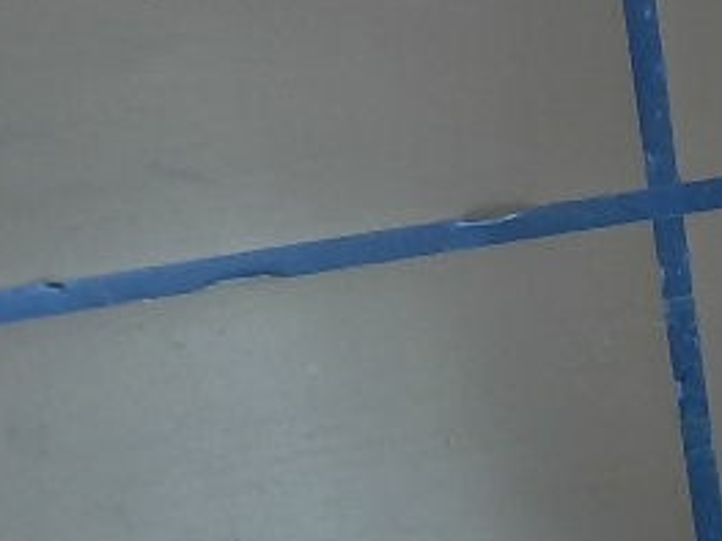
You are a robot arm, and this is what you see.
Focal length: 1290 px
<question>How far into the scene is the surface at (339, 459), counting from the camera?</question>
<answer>40.9 cm.</answer>
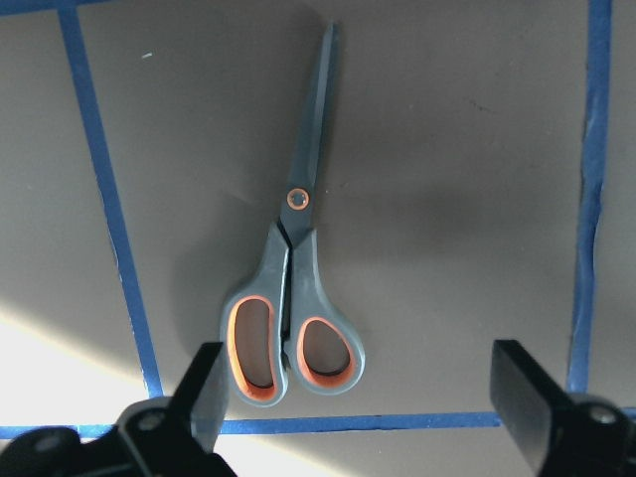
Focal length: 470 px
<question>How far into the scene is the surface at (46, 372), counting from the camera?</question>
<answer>27.5 cm.</answer>
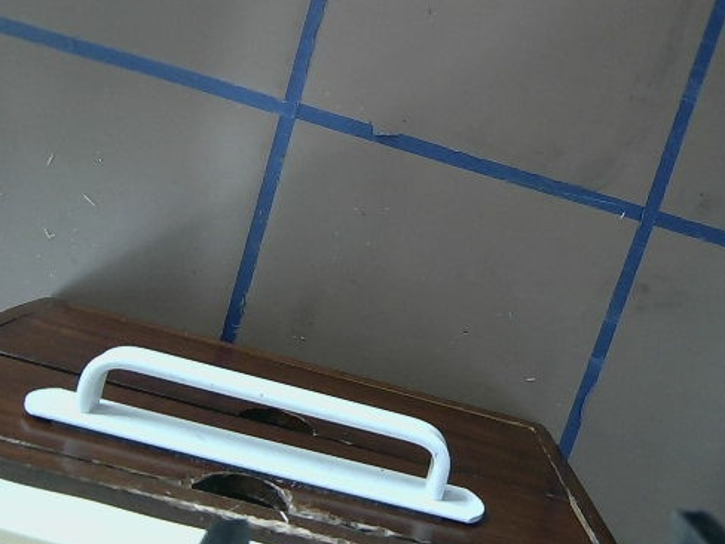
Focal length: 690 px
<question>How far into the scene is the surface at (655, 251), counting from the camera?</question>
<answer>44.5 cm.</answer>
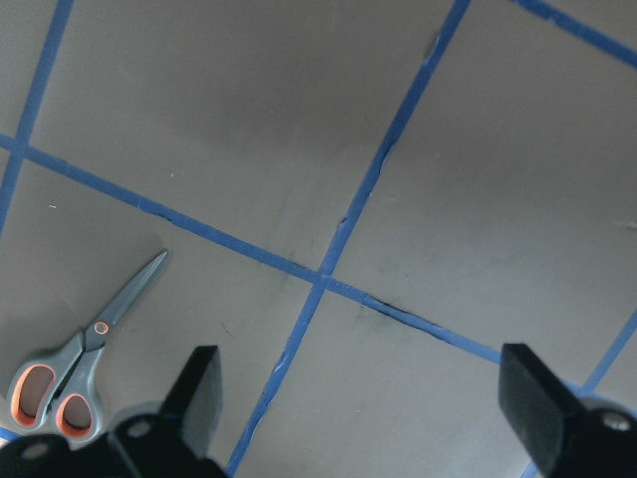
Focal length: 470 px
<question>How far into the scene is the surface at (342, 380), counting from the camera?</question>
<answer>37.8 cm.</answer>
